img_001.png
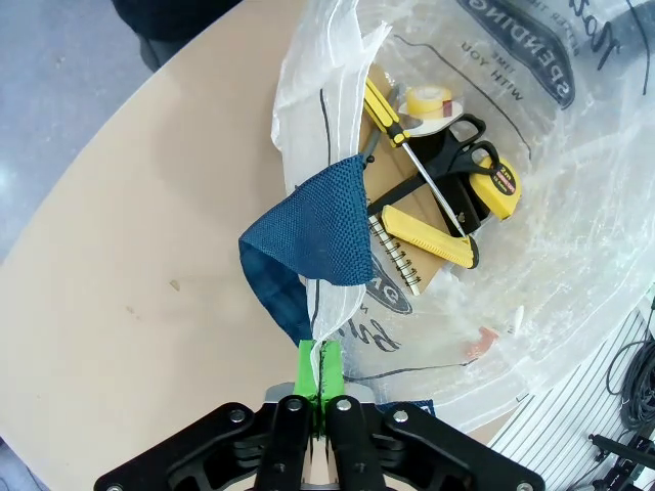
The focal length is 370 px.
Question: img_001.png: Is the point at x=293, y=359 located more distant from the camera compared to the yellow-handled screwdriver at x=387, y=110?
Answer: yes

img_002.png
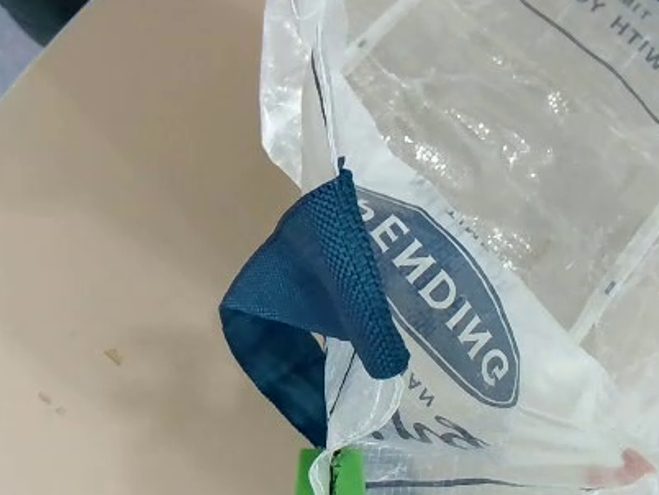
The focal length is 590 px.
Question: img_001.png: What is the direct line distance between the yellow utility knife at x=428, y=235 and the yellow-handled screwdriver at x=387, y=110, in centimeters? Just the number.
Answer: 11.0

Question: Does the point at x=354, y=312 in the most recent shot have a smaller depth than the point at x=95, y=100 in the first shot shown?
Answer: yes

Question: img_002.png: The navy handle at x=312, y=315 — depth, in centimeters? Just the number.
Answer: 13.3

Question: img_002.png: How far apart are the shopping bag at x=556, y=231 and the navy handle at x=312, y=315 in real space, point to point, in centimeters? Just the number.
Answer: 28.3

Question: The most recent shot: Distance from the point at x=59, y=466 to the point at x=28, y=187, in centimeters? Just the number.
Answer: 19.2

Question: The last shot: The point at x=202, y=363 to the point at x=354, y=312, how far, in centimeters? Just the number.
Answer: 26.5

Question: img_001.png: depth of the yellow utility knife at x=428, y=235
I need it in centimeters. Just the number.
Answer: 30.1

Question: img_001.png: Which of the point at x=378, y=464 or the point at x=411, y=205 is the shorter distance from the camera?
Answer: point at x=378, y=464

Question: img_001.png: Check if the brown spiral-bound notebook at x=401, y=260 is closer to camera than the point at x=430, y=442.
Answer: no

